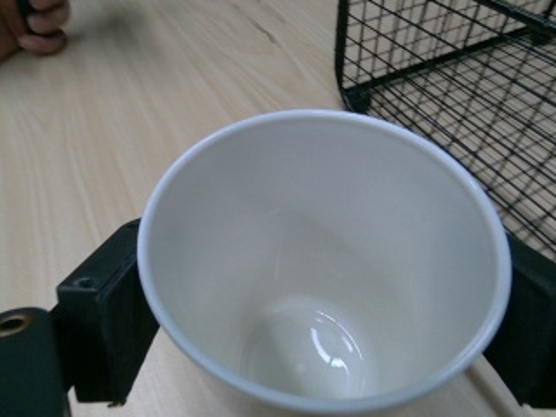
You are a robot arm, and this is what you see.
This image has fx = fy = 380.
1. Quick one: depth of pixel (98, 165)? Tell me briefly.
The depth of pixel (98, 165) is 24.0 cm.
2. How far back from the empty cup at (318, 261) is pixel (84, 19) along the optical axis? Answer in a sentence.
The depth of pixel (84, 19) minus the depth of the empty cup at (318, 261) comes out to 25.1 cm.
3. What is the depth separation between pixel (320, 132) and pixel (223, 25), the farther of the two? Answer in a sentence.
Subtracting the depth of pixel (320, 132) from that of pixel (223, 25) gives 26.4 cm.
4. Which is more close to camera, pixel (157, 21) or pixel (84, 119)? Answer in a sentence.
Of pixel (84, 119) and pixel (157, 21), the one nearer the lens is pixel (84, 119).
5. How far is pixel (303, 153) from where the picture was taken? Tell me briefly.
Pixel (303, 153) appears at a camera distance of 9.1 cm.
6. Estimate, in the real 3D scene, the distance from the empty cup at (318, 261) to pixel (303, 153). Answer in a sentence.
The empty cup at (318, 261) and pixel (303, 153) sit about 4.1 cm from each other.
